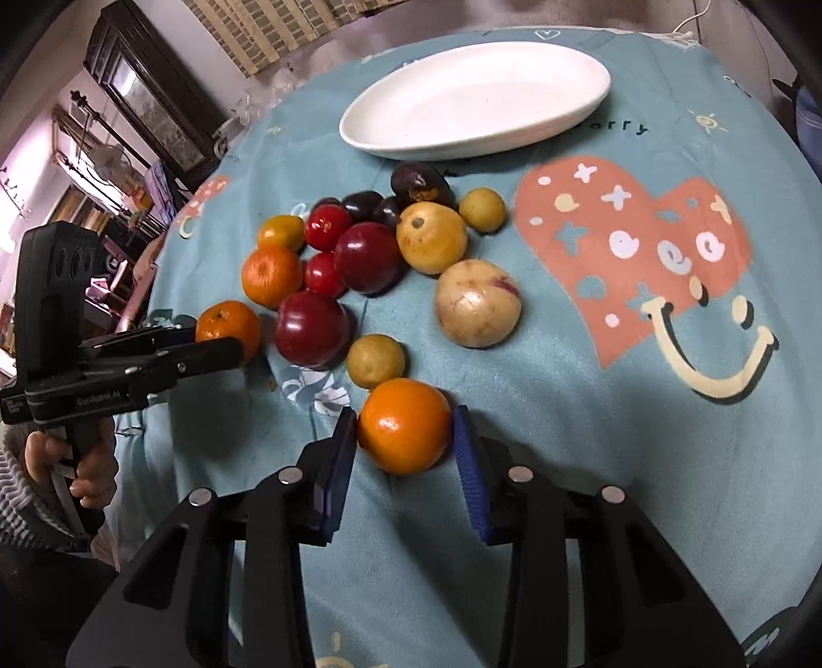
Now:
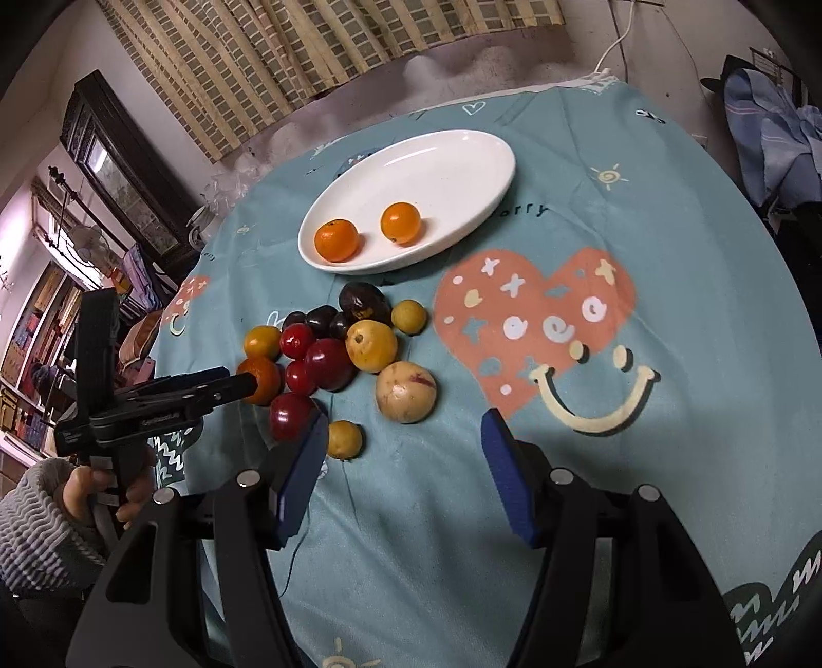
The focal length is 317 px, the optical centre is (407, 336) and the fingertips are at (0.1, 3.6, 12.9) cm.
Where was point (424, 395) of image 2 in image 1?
[509, 309]
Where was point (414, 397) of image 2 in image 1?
[495, 309]
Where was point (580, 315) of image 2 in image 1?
[695, 249]
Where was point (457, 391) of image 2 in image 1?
[548, 312]
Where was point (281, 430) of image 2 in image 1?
[290, 340]
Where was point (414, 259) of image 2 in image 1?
[490, 147]
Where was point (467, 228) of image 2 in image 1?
[560, 123]
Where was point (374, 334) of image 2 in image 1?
[440, 219]
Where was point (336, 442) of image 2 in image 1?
[367, 364]
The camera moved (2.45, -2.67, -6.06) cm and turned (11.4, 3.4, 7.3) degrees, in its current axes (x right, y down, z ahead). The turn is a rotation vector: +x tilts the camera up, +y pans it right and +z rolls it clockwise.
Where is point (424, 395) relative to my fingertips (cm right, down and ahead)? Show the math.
Match in image 1: (509, 309)
Lens distortion: small
With the camera's turn undone = (509, 309) rotated by (-11.4, -3.4, -7.3) degrees = (488, 361)
Parallax in x = 488 − 424 = 64 px
Pixels from centre = 488 − 407 = 81 px
Depth = (focal length × move right − pixels from centre × move ahead) / parallax = (317 × 2.45 − 81 × (-6.06)) / 64 = (776.65 − (-490.86)) / 64 = 1267.51 / 64 = 19.8 cm
Right of the camera = (x − centre x) × depth / focal length = (424 − 407) × 19.8 / 317 = 1.1 cm
Down from the camera = (y − centre y) × depth / focal length = (395 − 336) × 19.8 / 317 = 3.7 cm
Offset = (right, down, depth) − fingertips = (1.1, 3.7, 19.8) − (0.1, 3.6, 12.9) = (1.0, 0.1, 6.9) cm
Is that point where the fingertips would close? no
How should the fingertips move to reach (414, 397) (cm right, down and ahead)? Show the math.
Match in image 1: (495, 309)
Lens distortion: small
With the camera's turn undone = (495, 309) rotated by (-11.4, -3.4, -7.3) degrees = (475, 362)
Parallax in x = 475 − 414 = 61 px
Pixels from centre = 475 − 407 = 68 px
Depth = (focal length × move right − pixels from centre × move ahead) / parallax = (317 × 2.45 − 68 × (-6.06)) / 61 = (776.65 − (-412.08)) / 61 = 1188.73 / 61 = 19.5 cm
Right of the camera = (x − centre x) × depth / focal length = (414 − 407) × 19.5 / 317 = 0.4 cm
Down from the camera = (y − centre y) × depth / focal length = (397 − 336) × 19.5 / 317 = 3.8 cm
Offset = (right, down, depth) − fingertips = (0.4, 3.8, 19.5) − (0.1, 3.6, 12.9) = (0.3, 0.2, 6.6) cm
Is that point where the fingertips would close? no
